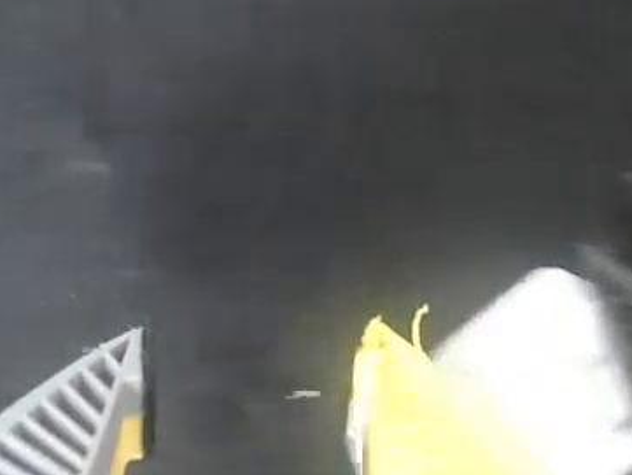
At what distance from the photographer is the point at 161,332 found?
14.2 centimetres

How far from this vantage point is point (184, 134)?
13.4 centimetres

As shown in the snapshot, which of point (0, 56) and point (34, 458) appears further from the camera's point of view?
point (0, 56)

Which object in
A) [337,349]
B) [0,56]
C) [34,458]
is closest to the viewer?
[34,458]

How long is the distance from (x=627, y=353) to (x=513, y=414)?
0.070 feet

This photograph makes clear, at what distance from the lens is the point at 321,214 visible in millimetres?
141

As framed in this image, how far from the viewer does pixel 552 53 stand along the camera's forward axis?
0.14m

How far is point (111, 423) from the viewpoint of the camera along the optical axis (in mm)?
104

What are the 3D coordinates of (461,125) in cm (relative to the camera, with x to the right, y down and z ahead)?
(2.5, -1.9, 14.1)

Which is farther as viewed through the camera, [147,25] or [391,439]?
[147,25]

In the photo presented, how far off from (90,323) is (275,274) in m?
0.04

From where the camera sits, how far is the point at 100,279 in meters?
0.14

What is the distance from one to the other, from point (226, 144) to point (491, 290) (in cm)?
5.5

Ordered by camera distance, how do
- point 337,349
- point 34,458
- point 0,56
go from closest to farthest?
point 34,458 → point 0,56 → point 337,349

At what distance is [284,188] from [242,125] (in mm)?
13

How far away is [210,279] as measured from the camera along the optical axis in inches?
5.56

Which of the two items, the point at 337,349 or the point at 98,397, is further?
the point at 337,349

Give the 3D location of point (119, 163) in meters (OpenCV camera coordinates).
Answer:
(-0.033, -0.013, 0.134)

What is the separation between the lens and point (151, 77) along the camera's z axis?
13.1 centimetres

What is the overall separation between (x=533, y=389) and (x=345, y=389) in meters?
0.03

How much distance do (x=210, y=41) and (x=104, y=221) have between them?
0.04 metres

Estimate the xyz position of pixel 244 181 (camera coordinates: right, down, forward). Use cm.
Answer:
(-1.2, -1.0, 13.8)

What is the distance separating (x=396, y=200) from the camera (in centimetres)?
14.2
